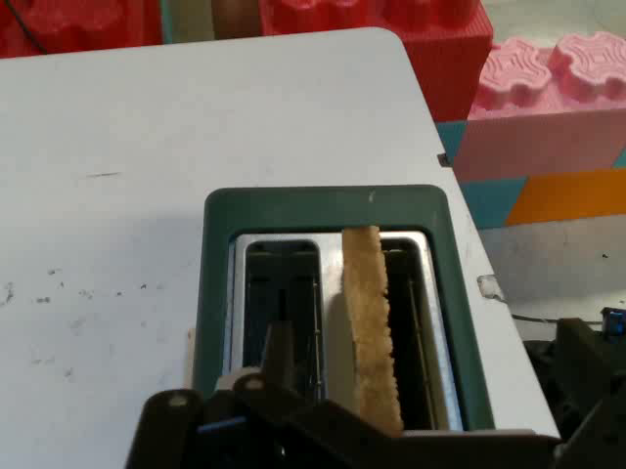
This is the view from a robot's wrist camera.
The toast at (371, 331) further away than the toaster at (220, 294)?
no

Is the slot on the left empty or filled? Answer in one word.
Empty

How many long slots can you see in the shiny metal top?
Two slots

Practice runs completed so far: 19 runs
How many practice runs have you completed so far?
19 runs

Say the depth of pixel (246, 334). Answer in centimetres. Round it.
Roughly 26cm.

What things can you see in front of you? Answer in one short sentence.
I can see a green and silver toaster with a slice of bread on a white table, with red and pink toy-like blocks behind it.

